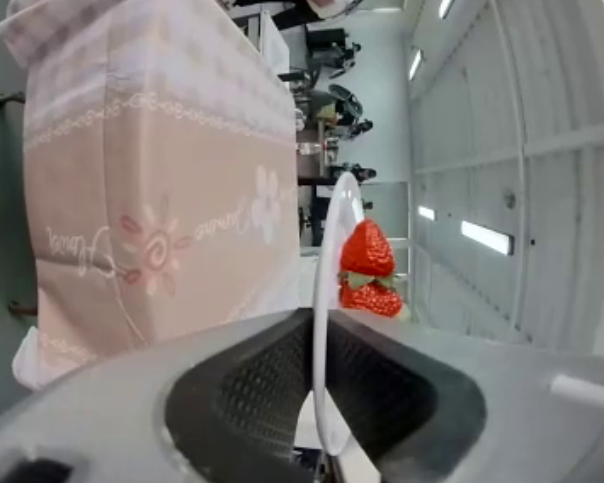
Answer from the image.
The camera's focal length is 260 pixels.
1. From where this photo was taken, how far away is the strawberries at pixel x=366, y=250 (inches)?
The strawberries at pixel x=366, y=250 sits about 5.6 inches away.
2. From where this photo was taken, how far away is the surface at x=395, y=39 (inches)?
The surface at x=395, y=39 sits about 160.5 inches away.
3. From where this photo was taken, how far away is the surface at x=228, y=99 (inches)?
The surface at x=228, y=99 sits about 15.1 inches away.
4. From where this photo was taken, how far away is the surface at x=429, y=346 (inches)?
The surface at x=429, y=346 sits about 3.0 inches away.
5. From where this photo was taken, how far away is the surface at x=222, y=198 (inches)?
The surface at x=222, y=198 sits about 15.5 inches away.
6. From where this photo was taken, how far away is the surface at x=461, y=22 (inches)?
The surface at x=461, y=22 sits about 88.5 inches away.
